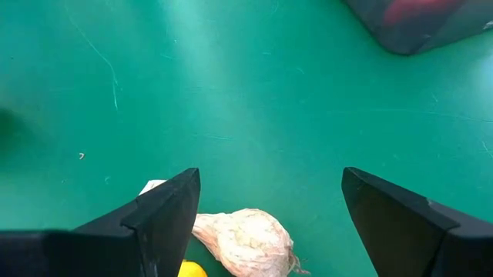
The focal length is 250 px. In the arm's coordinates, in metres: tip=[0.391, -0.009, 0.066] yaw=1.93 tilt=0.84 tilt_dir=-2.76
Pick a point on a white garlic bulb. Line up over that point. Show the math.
White garlic bulb: at (245, 240)
Where the gripper would land: (265, 205)
Gap right in the picture ≈ -0.012 m
Gap up in the picture ≈ -0.020 m
Picture right, in the arm's axes = (cos(yaw), sin(yaw)) = (cos(1.93), sin(1.93)) = (-0.352, 0.936)
Picture up, in the arm's axes = (-sin(yaw), cos(yaw)) = (-0.936, -0.352)
Move = gap right × picture right + gap up × picture up = -0.012 × (-0.352, 0.936) + (-0.020) × (-0.936, -0.352) = (0.023, -0.004) m
Target = tip + move = (0.391, -0.009) + (0.023, -0.004) = (0.414, -0.013) m
Distance to move = √(0.023² + (-0.004)²) = 0.023 m
Lined up before the move (within 0.02 m)? 0.023 ≥ 0.02, so no
